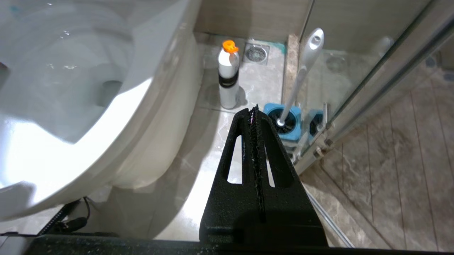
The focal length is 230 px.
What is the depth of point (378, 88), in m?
0.25
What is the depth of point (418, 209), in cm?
62.8
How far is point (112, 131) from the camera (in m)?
0.33
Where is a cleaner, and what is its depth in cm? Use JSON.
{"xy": [229, 57], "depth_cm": 58.1}
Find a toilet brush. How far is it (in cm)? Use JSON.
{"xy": [284, 114], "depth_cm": 54.5}
